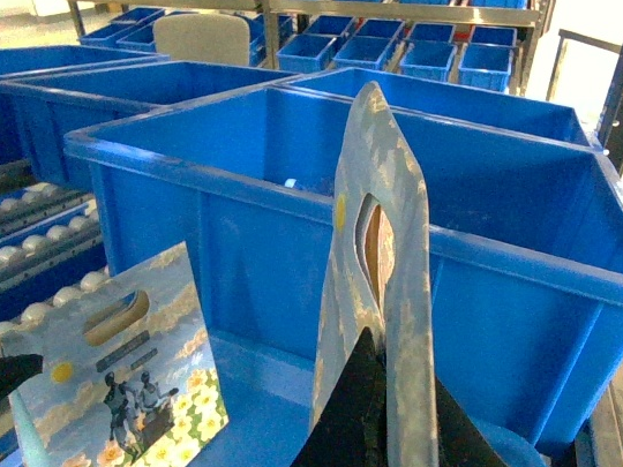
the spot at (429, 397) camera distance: 7 centimeters
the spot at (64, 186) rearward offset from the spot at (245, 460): 48 centimeters
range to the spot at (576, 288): 27 centimeters
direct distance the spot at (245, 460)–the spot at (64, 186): 66 centimeters
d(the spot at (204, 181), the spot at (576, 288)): 27 centimeters
